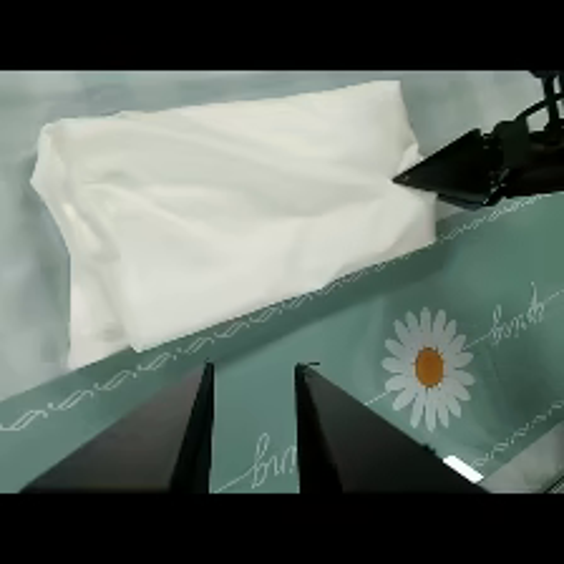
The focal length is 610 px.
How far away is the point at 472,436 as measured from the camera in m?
0.610

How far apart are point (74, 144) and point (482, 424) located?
473 mm

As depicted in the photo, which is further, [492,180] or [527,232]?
[527,232]

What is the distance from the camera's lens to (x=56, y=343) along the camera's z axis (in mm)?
431

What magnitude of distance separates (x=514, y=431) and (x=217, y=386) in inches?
13.68

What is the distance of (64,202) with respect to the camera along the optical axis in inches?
16.24

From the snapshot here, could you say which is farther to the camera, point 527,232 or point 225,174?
point 527,232

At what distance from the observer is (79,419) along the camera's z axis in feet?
1.415

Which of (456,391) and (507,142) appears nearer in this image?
(507,142)

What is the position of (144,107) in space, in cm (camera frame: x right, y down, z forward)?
(-9.4, -14.8, 48.3)

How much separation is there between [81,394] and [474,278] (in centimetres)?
41.7

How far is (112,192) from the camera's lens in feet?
1.331

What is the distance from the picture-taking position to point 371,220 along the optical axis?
0.480 meters

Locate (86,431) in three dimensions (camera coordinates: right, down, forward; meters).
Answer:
(-0.126, 0.101, 0.433)

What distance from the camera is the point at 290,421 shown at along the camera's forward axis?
512 millimetres

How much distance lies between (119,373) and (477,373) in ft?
1.219

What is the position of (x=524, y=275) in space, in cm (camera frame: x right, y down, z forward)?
(29.4, -1.8, 67.7)

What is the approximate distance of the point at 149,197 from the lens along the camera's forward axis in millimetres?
413

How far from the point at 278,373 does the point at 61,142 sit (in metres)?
0.250

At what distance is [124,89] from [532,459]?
0.550 m

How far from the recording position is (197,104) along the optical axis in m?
0.504
